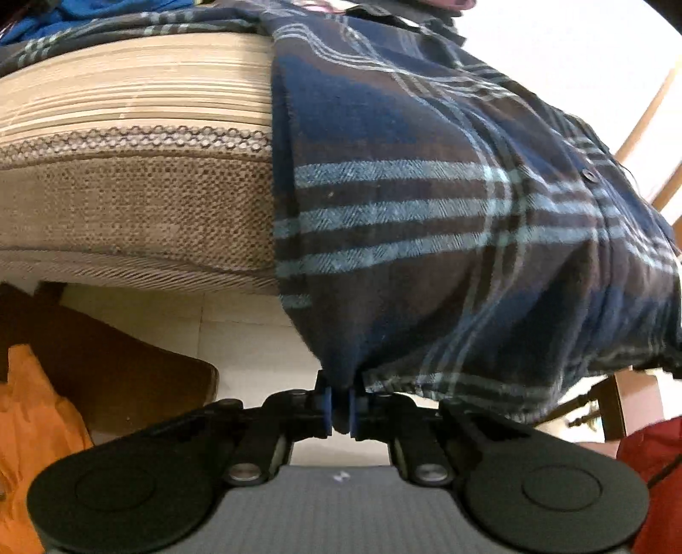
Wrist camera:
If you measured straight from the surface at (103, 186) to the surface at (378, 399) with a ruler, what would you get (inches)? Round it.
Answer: 5
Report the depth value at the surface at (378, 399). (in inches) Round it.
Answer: 4
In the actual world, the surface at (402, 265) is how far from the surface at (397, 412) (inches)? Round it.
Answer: 2
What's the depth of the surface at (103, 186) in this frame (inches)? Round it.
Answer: 3
